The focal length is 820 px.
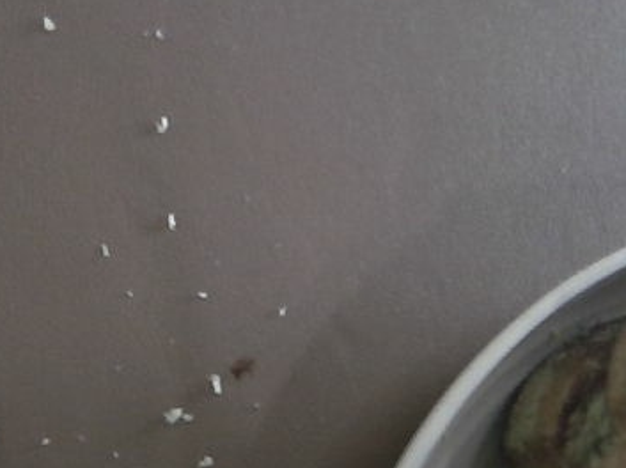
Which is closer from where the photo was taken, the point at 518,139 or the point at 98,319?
the point at 98,319

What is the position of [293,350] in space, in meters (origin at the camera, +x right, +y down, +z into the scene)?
(-0.004, 0.024, 0.167)

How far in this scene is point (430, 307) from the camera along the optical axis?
17.8 cm

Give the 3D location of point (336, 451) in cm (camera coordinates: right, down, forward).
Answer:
(0.5, 4.5, 16.9)

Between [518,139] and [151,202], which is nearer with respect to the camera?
[151,202]

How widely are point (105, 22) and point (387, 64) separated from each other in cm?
5.9

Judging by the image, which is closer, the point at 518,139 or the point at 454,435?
the point at 454,435

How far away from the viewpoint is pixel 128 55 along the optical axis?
16.2 cm

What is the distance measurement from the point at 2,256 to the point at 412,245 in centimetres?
8.3

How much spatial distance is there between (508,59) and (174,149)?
0.078 meters

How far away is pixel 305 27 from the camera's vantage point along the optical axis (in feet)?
0.571

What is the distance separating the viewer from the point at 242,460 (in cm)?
16.2

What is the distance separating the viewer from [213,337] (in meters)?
0.162

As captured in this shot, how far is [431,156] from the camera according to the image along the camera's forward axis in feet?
0.594

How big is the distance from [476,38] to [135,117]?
78 millimetres

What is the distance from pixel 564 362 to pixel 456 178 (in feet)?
0.149

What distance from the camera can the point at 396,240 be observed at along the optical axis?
0.177 m

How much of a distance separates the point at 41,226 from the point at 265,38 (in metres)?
0.059

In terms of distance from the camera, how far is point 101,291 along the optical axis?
0.513 feet

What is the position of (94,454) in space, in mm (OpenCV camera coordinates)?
(-42, 42, 153)

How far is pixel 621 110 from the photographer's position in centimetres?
19.7
